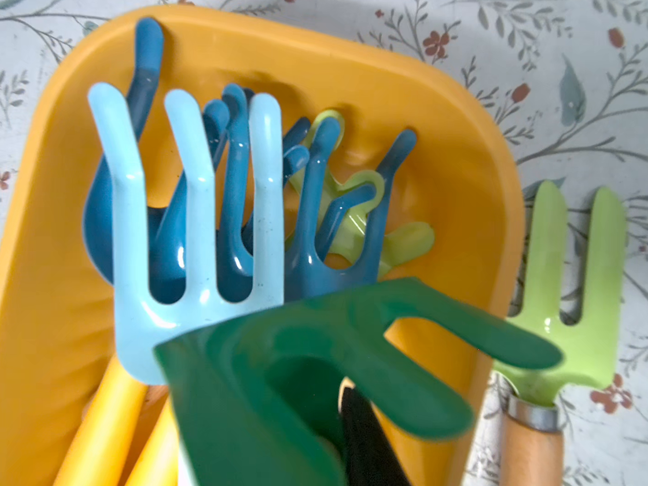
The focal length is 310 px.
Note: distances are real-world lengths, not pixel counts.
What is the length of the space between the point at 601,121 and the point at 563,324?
0.320 feet

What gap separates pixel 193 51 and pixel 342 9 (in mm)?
92

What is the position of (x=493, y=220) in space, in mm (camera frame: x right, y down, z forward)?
(54, -7, 100)

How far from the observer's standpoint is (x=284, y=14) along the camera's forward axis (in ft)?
0.54

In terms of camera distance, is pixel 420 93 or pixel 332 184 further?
pixel 332 184

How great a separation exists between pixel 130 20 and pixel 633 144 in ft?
0.76

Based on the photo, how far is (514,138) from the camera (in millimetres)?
160

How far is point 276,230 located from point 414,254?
0.06 metres

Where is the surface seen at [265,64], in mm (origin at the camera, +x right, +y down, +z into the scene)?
(-22, -63, 114)

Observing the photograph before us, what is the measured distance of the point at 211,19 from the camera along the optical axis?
10.2cm

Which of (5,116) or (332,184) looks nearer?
(332,184)

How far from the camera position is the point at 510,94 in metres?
0.16

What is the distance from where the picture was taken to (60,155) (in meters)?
0.11

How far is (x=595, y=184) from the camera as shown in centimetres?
15.8

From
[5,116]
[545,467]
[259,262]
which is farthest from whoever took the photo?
[5,116]

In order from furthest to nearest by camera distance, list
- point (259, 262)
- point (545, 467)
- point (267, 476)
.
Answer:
point (545, 467) > point (259, 262) > point (267, 476)

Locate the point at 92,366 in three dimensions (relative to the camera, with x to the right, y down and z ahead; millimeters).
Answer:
(-118, 58, 157)

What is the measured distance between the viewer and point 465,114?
9.5cm

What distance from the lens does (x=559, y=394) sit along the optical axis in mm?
161

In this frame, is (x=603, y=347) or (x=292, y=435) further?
(x=603, y=347)

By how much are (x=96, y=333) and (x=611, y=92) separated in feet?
0.93

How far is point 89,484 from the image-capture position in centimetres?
13.2

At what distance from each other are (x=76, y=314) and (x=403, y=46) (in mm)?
204
